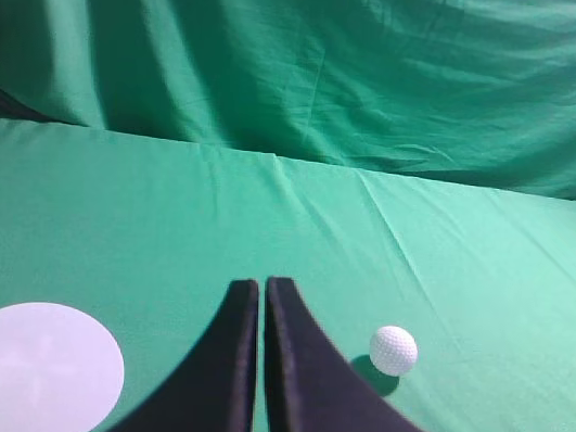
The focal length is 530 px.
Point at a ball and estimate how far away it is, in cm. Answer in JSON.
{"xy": [392, 347], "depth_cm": 43.1}
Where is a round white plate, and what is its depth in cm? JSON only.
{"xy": [35, 370], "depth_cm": 37.4}
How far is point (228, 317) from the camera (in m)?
0.10
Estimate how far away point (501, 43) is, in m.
0.75
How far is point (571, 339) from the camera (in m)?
0.56
